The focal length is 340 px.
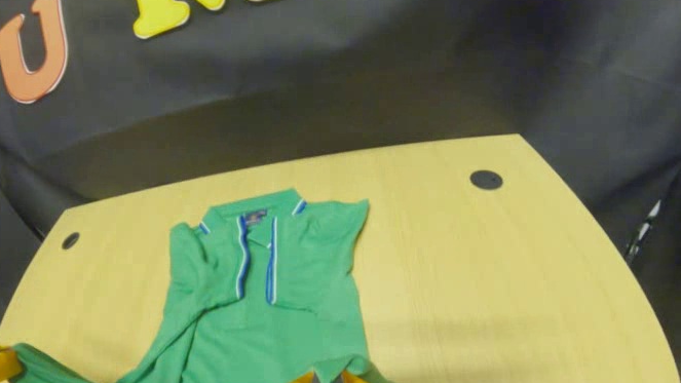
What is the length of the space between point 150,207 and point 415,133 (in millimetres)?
536

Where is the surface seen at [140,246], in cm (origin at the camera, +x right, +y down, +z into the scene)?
(-34.5, 9.8, 48.3)

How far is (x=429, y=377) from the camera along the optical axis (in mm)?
265

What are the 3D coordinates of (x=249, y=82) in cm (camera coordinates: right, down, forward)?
(-14.4, -20.2, 49.0)

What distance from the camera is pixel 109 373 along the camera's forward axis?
0.282 meters

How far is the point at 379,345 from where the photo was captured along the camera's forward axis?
30.4 centimetres

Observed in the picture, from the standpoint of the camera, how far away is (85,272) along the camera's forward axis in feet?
1.458

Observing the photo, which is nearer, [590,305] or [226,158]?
[590,305]

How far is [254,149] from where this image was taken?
0.594 m

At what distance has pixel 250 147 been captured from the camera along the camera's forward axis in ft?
1.935

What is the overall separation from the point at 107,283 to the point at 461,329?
526 mm

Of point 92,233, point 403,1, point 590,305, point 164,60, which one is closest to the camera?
point 590,305

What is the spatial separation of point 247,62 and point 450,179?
0.388 metres

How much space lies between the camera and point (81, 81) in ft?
1.489

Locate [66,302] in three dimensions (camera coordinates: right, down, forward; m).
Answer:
(-0.478, 0.197, 0.388)

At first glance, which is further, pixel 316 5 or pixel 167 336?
pixel 316 5

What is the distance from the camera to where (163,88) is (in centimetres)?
48.7

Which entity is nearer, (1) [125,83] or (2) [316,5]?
(2) [316,5]

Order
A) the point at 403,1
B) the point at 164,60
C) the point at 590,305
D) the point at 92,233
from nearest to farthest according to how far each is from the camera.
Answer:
the point at 590,305
the point at 403,1
the point at 164,60
the point at 92,233

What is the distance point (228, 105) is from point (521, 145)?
55.2cm

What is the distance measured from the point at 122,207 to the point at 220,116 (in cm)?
32.5

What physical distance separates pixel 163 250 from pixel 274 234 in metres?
0.198

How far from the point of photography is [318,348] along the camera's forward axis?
12.05 inches
